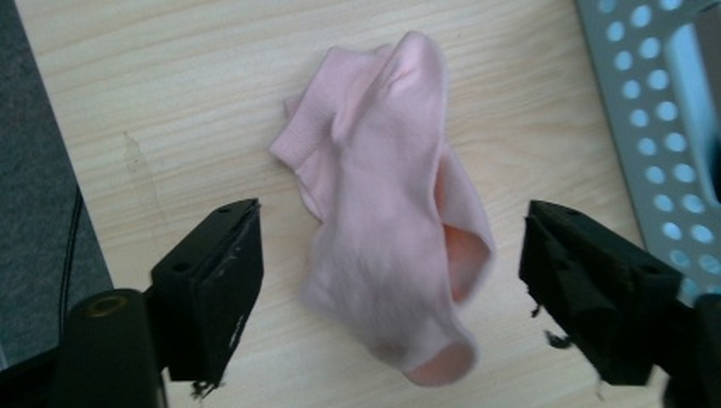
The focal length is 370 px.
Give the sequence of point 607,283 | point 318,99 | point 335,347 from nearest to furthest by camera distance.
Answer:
point 607,283, point 318,99, point 335,347

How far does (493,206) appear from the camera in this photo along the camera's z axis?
0.668 ft

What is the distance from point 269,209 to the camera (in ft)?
0.64

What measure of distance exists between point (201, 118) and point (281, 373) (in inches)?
5.53

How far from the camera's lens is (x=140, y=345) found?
5.5 cm

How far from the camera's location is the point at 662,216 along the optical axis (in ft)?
0.62

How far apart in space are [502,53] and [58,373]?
221 mm

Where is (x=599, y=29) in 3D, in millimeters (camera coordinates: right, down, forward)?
(125, -92, 192)

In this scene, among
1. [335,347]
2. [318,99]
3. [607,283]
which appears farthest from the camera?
[335,347]

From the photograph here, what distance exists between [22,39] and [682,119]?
1065 millimetres

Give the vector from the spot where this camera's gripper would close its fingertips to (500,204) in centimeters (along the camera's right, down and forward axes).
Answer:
(6.8, -0.7, 9.0)

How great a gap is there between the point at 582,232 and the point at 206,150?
0.567ft

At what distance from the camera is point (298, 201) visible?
7.68 inches

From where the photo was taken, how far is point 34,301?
0.78 metres

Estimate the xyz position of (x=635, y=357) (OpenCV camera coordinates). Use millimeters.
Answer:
(50, 28, 67)

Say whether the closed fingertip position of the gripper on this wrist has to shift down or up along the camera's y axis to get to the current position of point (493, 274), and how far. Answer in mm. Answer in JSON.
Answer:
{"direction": "down", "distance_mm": 32}

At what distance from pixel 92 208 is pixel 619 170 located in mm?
286

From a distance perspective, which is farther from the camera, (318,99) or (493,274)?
(493,274)

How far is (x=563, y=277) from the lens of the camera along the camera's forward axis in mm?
76

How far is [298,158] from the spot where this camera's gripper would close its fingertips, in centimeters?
8.9

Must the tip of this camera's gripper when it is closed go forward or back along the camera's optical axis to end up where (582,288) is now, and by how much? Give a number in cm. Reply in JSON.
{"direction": "back", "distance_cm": 4.1}

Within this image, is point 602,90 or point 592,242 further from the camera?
point 602,90

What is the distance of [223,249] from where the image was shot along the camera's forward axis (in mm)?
77

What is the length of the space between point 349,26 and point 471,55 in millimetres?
68

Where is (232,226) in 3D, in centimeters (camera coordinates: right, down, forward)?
(-2.9, 0.5, 8.3)

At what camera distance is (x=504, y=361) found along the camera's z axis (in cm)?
20.6

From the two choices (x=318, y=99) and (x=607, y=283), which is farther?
(x=318, y=99)
